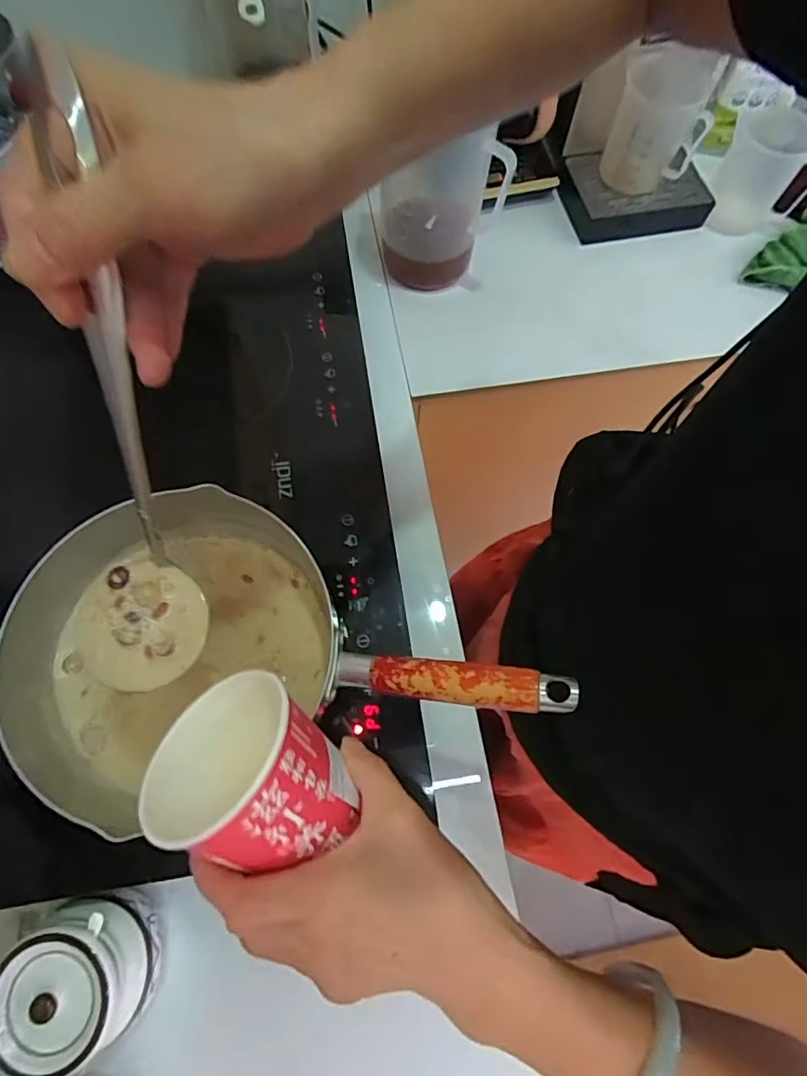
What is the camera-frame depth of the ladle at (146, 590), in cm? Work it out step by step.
Opposite edges: (63, 53), (117, 691)
True size across the view ≈ 28.7 cm
Size in pixels = sqrt((117 - 63)^2 + (691 - 53)^2) = 640 px
Focal length ≈ 520 px
Depth = focal length * true size / size in pixels = 520 * 28.7 / 640 = 23.3 cm
